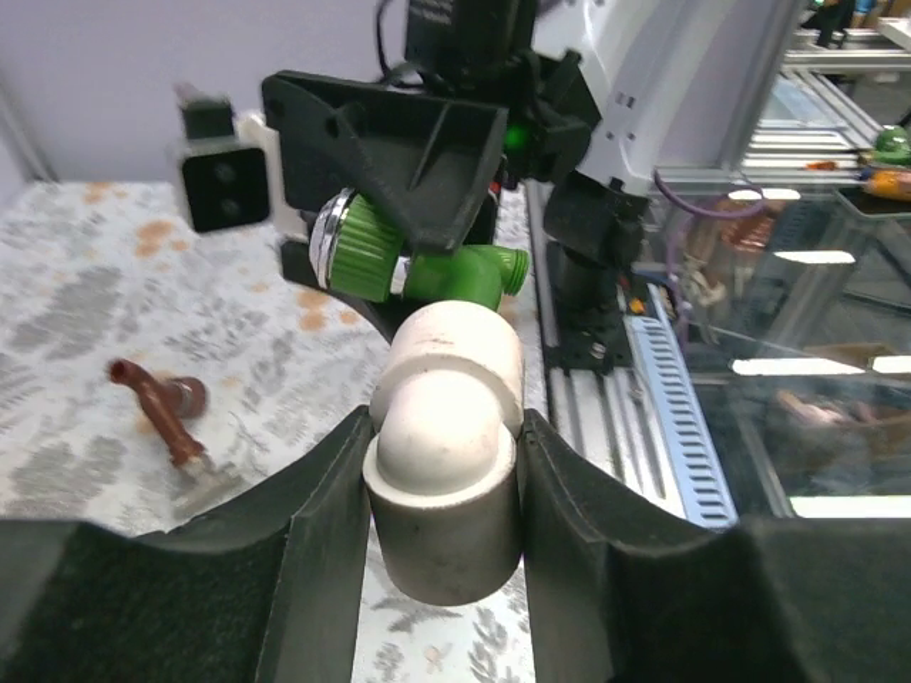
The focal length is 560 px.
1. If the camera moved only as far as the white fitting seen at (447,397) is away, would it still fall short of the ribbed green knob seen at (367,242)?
yes
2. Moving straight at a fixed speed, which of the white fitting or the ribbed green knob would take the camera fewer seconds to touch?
the white fitting
